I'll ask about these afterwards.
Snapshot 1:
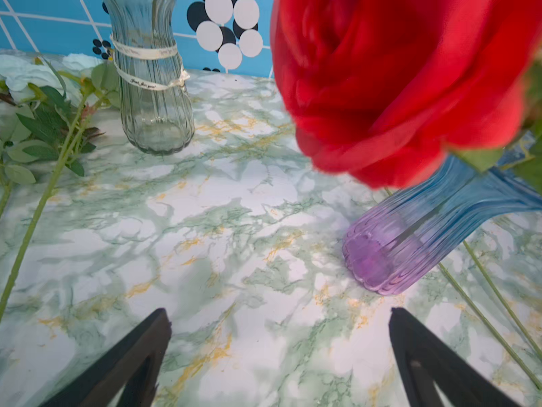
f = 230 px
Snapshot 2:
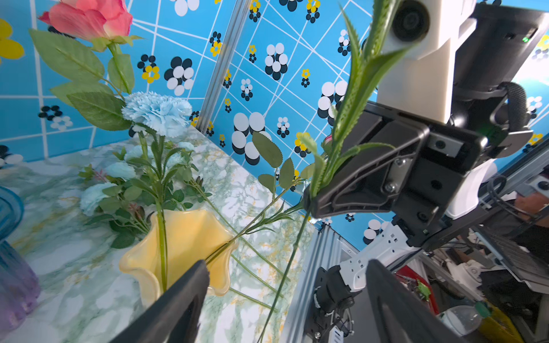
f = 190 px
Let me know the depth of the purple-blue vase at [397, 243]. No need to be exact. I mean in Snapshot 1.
27 cm

